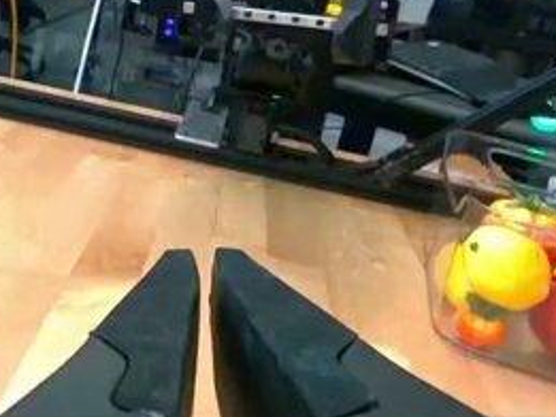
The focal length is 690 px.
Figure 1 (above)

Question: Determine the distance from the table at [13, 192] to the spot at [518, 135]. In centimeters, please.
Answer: 56.7 cm

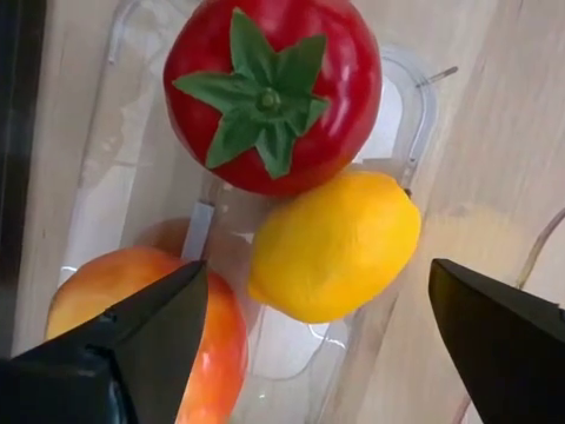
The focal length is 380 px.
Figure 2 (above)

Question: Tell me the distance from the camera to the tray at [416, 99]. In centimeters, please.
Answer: 16.7 cm

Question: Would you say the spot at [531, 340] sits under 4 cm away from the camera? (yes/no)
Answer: no

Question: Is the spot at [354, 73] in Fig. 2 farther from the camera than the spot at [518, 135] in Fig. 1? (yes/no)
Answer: no

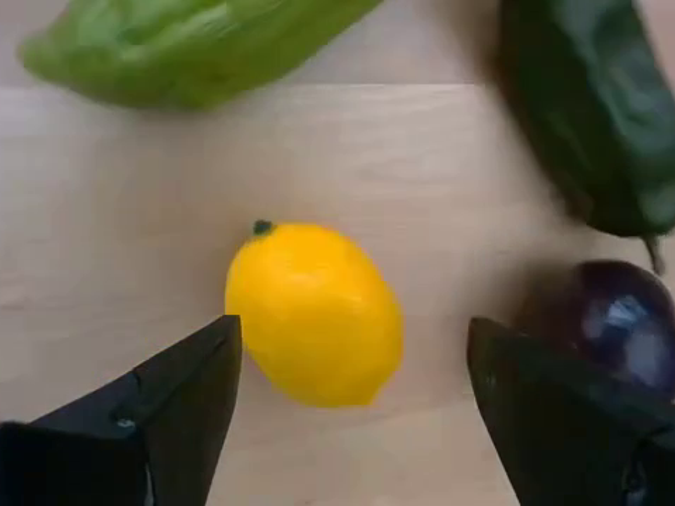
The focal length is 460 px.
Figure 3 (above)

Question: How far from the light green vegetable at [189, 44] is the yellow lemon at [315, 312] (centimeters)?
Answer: 7.6 cm

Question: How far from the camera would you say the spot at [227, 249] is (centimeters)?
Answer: 16.1 cm

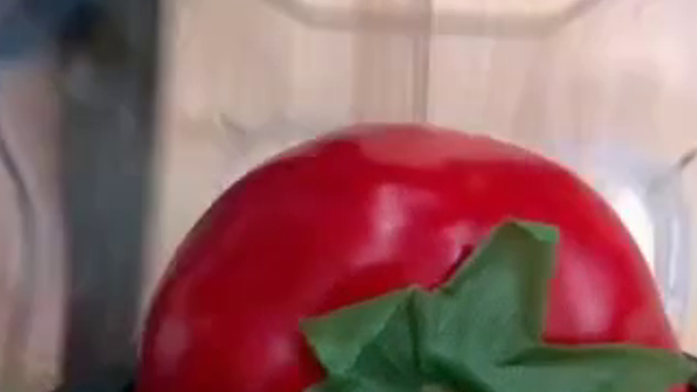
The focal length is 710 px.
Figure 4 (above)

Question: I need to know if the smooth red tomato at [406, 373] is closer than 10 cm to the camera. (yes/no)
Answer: yes

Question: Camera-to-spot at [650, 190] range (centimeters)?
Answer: 20.9 cm

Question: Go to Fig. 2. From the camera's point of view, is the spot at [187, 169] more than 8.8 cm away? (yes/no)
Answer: yes

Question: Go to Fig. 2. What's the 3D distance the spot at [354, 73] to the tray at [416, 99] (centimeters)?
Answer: 7.4 cm

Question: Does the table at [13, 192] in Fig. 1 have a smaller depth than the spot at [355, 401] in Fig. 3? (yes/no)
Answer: no

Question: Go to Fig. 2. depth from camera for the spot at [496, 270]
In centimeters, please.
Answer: 18.0 cm

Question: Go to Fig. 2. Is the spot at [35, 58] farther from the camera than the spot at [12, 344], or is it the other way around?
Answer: the spot at [12, 344]

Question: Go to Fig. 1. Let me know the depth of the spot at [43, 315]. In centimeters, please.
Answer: 41.7 cm

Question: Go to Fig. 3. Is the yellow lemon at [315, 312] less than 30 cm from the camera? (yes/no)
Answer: yes

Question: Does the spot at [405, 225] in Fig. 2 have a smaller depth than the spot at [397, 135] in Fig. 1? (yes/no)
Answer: yes

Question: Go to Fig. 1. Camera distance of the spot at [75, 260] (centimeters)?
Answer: 48.8 cm

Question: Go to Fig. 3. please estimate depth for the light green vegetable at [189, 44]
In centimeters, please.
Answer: 10.1 cm

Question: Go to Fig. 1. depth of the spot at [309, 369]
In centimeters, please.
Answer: 7.0 cm

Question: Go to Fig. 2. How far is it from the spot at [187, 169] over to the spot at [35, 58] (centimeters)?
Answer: 8.5 cm

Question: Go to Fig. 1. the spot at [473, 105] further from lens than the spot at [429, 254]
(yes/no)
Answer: yes

